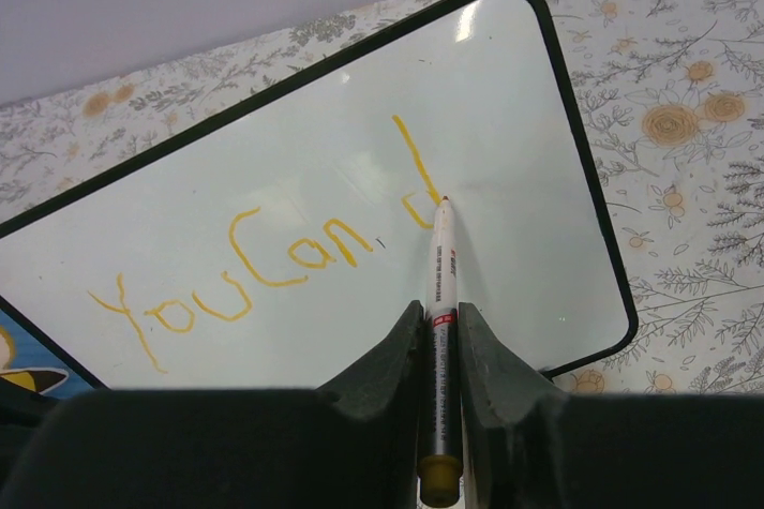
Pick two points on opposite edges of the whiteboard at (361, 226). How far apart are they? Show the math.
Real size ≈ 29.7 cm
Opposite edges: (25, 325), (590, 159)
Size in pixels = √((590 − 25)² + (325 − 159)²) = 589 px
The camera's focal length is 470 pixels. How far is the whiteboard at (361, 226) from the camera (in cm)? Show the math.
Distance from the camera = focal length × real size / size in pixels = 470 × 29.7 / 589 = 23.7 cm
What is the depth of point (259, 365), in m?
0.260
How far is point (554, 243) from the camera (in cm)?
22.6
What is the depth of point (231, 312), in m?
0.242
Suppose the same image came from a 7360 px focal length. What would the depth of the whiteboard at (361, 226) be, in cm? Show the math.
Distance from the camera = focal length × real size / size in pixels = 7360 × 29.7 / 589 = 371.1 cm
